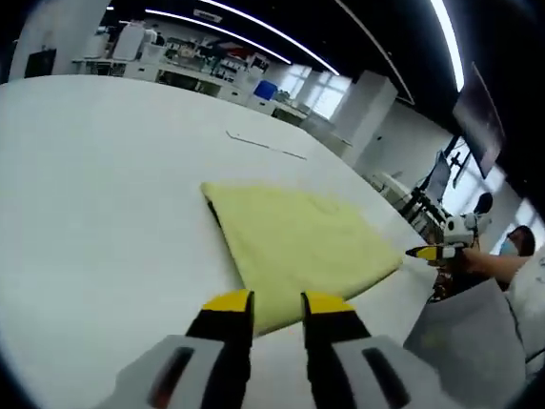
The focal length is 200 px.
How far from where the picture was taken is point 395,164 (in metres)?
4.364

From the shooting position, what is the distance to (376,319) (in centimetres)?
21.8

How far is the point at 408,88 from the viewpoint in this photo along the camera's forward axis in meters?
3.355

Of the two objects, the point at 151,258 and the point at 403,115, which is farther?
the point at 403,115

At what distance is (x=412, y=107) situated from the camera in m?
3.954

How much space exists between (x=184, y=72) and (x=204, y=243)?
8.393ft

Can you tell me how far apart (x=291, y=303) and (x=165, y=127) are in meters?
0.433

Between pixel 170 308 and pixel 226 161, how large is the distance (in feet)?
1.004

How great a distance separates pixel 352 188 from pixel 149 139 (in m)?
0.648

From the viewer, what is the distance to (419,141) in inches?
153.21

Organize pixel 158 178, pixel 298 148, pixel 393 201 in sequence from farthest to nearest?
1. pixel 393 201
2. pixel 298 148
3. pixel 158 178

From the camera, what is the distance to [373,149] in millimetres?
4802

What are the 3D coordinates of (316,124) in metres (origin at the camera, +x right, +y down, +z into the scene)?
(0.641, -1.166, 2.716)

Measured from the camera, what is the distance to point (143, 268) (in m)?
0.146

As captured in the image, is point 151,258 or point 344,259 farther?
point 344,259

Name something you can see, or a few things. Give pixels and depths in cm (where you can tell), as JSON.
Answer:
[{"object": "white counter", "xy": [85, 203]}, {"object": "garment", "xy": [294, 241], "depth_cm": 27.6}]

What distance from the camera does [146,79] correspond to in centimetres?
152.8

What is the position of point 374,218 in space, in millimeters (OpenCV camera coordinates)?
(309, 42, 552)
